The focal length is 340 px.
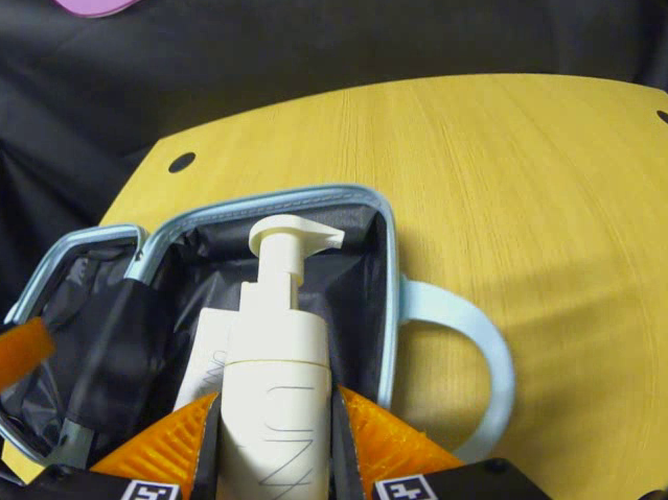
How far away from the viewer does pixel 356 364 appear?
0.22m

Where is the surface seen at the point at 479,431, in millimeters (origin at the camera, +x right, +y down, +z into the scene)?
(109, 139, 185)

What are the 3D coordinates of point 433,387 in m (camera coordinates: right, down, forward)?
(0.078, 0.114, 0.222)

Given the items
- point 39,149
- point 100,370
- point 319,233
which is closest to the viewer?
point 319,233

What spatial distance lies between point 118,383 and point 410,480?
0.24m

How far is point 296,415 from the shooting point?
0.363 feet

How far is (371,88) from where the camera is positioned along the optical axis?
0.54m

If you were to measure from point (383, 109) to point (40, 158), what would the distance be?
79.1 centimetres

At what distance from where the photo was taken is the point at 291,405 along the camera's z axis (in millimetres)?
112

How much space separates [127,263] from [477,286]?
0.36 m

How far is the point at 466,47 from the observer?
45.0 centimetres

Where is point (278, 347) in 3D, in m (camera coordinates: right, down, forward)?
(-0.021, 0.043, 0.125)

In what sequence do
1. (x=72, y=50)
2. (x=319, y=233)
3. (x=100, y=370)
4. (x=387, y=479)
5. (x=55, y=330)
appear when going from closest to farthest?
1. (x=387, y=479)
2. (x=319, y=233)
3. (x=100, y=370)
4. (x=55, y=330)
5. (x=72, y=50)

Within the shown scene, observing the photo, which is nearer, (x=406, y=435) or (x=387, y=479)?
(x=387, y=479)

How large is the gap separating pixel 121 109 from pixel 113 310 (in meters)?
0.57

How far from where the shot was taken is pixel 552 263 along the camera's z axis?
259 mm

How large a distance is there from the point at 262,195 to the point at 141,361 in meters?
0.19

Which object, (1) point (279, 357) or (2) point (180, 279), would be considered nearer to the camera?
(1) point (279, 357)

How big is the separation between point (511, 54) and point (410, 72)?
0.21 meters

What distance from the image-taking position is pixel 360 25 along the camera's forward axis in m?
0.44

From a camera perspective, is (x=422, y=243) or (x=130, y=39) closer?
(x=422, y=243)

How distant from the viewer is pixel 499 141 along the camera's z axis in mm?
375

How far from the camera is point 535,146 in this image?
0.35 m
